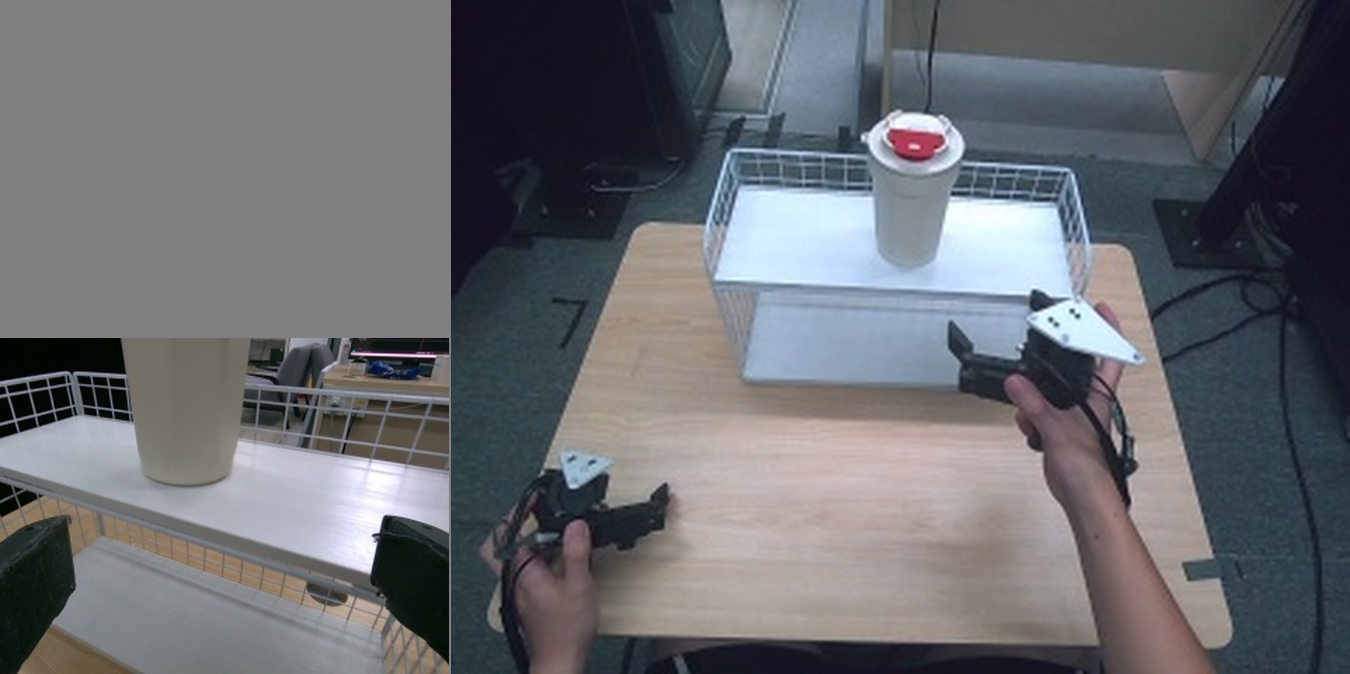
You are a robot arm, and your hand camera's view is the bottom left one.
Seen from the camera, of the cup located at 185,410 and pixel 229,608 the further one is pixel 229,608.
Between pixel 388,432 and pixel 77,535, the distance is 1379 millimetres.
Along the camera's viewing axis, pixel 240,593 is 366 millimetres out.
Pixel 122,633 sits 313 millimetres from the camera.
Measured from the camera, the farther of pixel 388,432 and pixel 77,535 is pixel 388,432.
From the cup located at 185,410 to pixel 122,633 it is 245 millimetres.
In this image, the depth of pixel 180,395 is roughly 184 millimetres.
